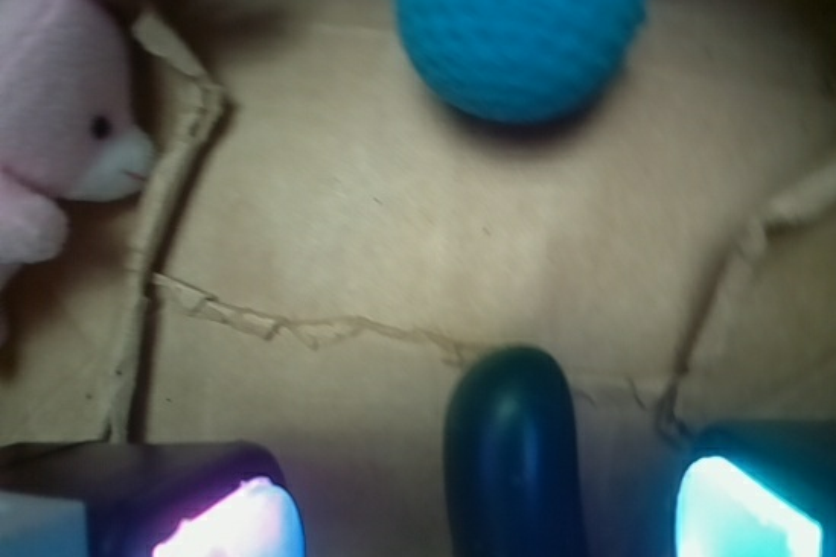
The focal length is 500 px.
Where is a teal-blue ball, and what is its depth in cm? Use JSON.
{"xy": [520, 15], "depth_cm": 6.5}
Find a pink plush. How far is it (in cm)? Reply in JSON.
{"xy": [72, 143], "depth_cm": 7.8}
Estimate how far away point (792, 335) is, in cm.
9.4
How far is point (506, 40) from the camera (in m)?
0.068
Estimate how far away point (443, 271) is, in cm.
9.9
